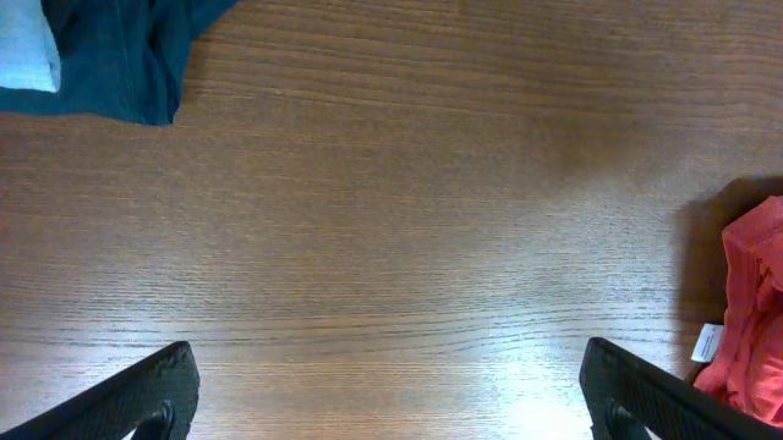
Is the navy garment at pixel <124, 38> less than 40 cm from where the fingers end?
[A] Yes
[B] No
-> A
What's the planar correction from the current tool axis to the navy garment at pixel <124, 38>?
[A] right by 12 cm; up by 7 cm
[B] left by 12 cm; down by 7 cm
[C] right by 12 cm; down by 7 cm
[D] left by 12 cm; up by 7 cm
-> D
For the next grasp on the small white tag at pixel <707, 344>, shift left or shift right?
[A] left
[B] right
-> B
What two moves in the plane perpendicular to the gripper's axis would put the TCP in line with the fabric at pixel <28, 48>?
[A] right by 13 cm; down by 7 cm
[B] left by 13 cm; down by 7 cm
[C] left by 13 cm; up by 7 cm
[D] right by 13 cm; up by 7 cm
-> C
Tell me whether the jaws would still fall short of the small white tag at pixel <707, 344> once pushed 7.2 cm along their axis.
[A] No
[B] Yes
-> B
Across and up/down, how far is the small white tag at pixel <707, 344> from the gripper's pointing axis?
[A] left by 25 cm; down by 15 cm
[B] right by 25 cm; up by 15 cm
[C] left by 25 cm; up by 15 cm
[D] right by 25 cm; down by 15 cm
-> D
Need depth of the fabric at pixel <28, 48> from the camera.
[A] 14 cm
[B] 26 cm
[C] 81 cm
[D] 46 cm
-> A
